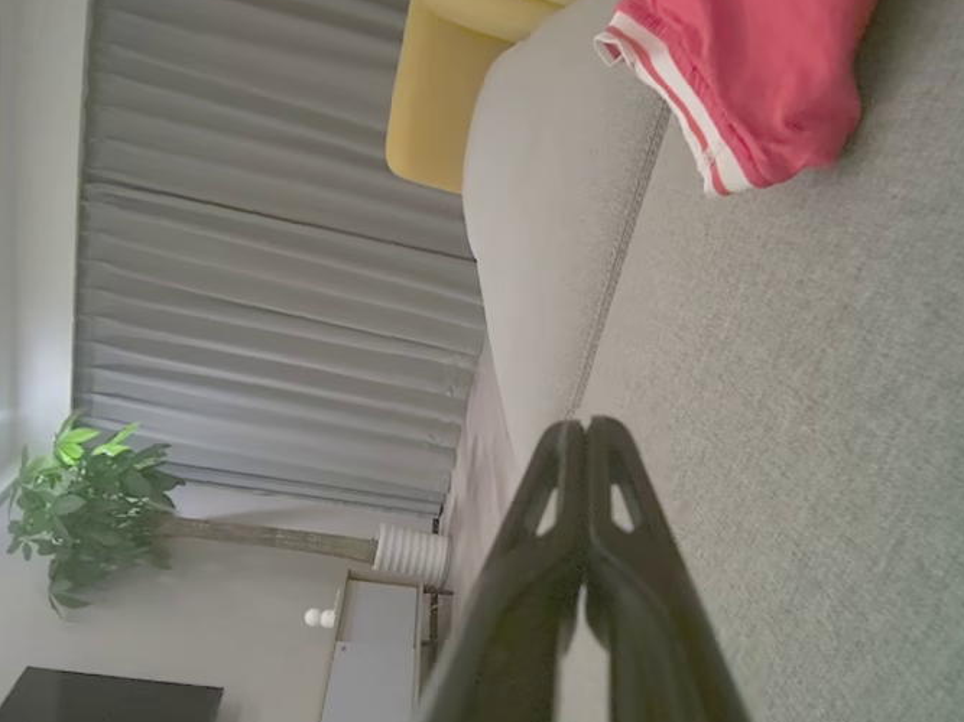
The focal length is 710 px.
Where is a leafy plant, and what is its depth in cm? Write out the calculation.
Position in the image: (91, 491)
Opposite edges: (56, 436), (121, 570)
Span in pixels = sqrt((121 - 56)^2 + (570 - 436)^2) = 149 px
Real span ≈ 69.4 cm
Depth = focal length * real span / span in pixels = 710 * 69.4 / 149 = 330.7 cm
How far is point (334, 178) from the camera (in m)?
3.518
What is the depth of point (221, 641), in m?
3.014
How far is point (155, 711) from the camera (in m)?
2.578
